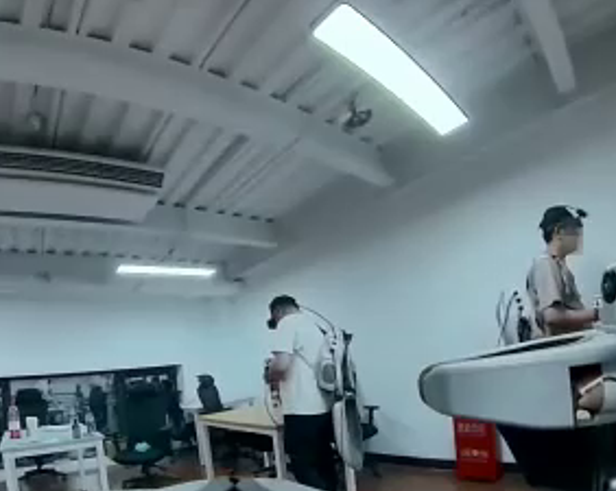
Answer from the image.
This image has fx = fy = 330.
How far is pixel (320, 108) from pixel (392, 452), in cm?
319.2cm
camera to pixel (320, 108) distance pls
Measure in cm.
258.8cm
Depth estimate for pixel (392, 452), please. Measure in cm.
289.5cm
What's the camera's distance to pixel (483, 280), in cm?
268.1cm
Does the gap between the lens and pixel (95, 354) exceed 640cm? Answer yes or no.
no
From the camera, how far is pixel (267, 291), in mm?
4517mm
